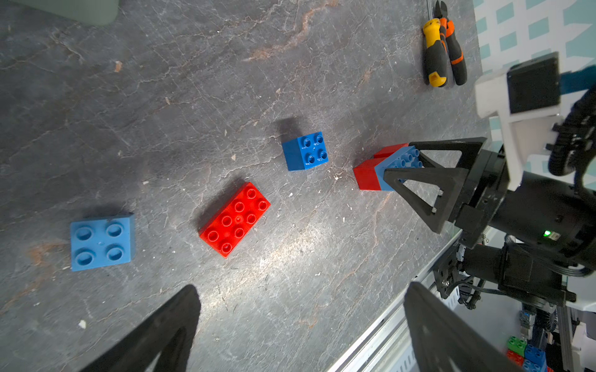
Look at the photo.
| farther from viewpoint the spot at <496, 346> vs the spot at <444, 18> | the spot at <496, 346> |
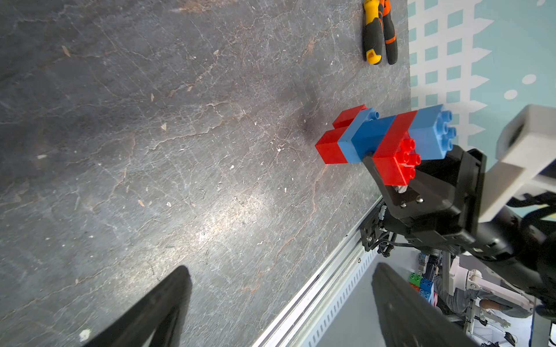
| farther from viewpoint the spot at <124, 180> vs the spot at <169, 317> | the spot at <124, 180> |
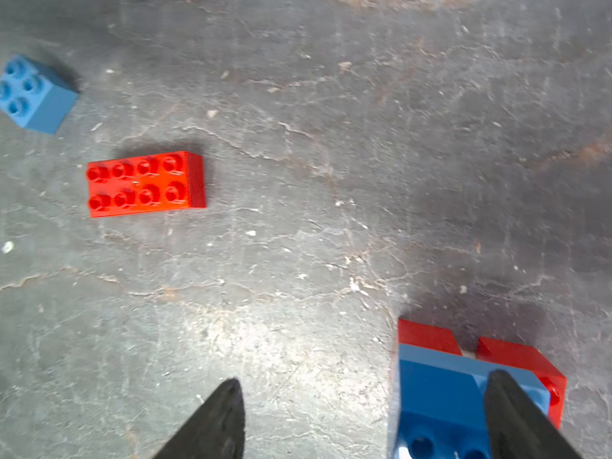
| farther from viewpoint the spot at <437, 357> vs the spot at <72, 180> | the spot at <72, 180> |
